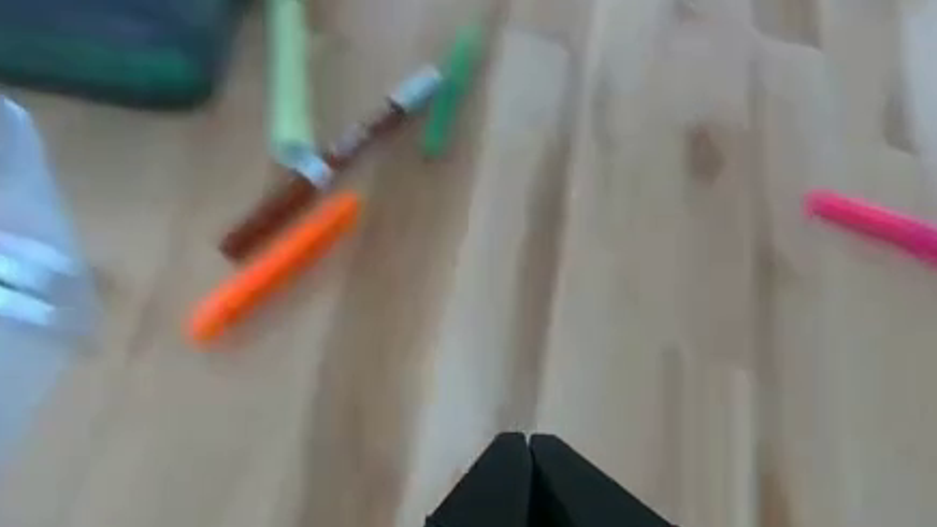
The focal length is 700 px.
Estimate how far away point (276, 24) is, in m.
0.327
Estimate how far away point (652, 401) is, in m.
0.280
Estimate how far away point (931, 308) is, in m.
0.317
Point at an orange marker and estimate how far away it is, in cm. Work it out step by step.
Position in the image: (319, 233)
Endpoints: (189, 335), (360, 198)
Size in the image = sqrt((360 - 189)^2 + (335 - 198)^2) = 219 px
True size: about 9.0 cm
Depth = focal length * true size / size in the image = 700 * 9.0 / 219 = 28.8 cm
